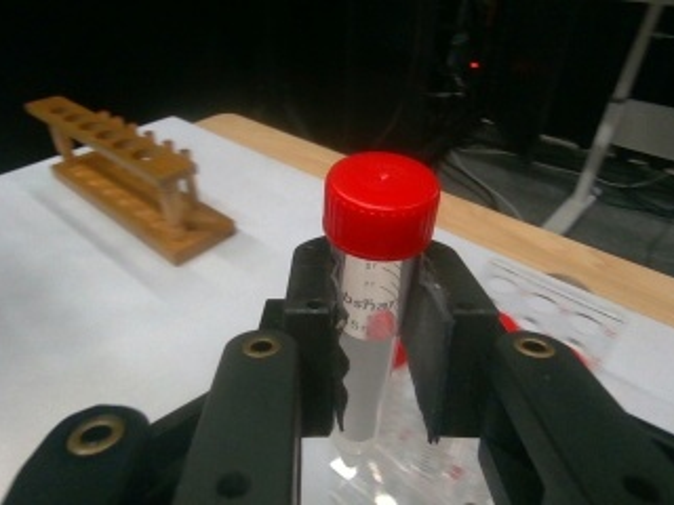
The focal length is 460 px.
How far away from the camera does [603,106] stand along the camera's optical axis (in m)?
1.898

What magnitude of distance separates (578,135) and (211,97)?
154.7 centimetres

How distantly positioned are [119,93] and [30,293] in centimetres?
104.3

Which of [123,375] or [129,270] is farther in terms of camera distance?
[129,270]

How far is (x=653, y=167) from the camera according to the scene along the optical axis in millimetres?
1838

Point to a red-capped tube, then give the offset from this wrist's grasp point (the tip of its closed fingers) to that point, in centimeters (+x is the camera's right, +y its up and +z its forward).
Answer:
(378,261), offset (0.1, 0.5, -3.5)

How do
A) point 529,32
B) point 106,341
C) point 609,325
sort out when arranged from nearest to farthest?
point 609,325, point 106,341, point 529,32

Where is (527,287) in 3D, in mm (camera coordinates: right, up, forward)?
(112, -20, 272)

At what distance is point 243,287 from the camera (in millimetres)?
368

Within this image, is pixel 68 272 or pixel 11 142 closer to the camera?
pixel 68 272

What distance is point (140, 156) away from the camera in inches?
14.75

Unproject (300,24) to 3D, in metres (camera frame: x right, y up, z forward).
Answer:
(-0.122, 0.750, 1.493)

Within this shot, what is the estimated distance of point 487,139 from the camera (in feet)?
6.759

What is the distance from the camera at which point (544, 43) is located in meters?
1.499

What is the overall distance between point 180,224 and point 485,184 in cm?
158.2

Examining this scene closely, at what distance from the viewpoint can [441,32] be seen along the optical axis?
178.3 centimetres

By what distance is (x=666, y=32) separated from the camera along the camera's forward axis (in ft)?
4.694

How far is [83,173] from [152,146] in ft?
0.520
